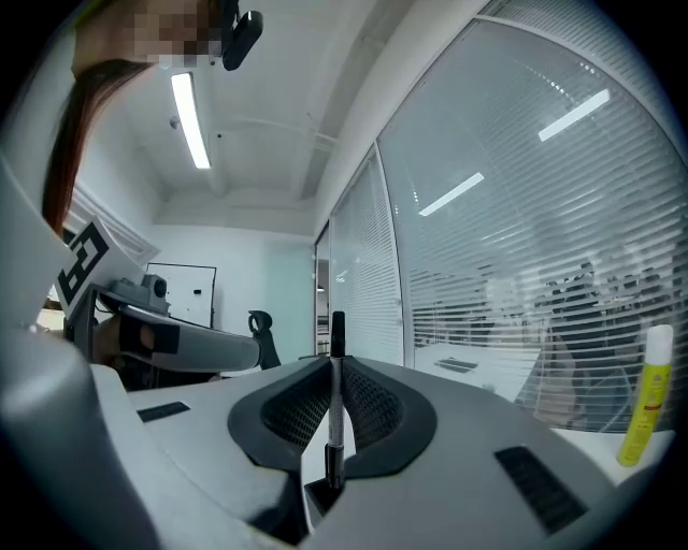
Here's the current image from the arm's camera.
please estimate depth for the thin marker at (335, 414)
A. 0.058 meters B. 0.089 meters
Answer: B
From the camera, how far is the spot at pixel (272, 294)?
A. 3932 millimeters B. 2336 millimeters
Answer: B
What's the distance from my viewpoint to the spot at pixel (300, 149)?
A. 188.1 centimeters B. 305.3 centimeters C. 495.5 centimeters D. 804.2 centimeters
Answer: A
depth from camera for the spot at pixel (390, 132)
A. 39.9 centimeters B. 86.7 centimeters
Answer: B
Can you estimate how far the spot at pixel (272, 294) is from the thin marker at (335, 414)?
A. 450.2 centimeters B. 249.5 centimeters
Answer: B
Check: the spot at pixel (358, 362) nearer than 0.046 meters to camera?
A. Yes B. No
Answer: B
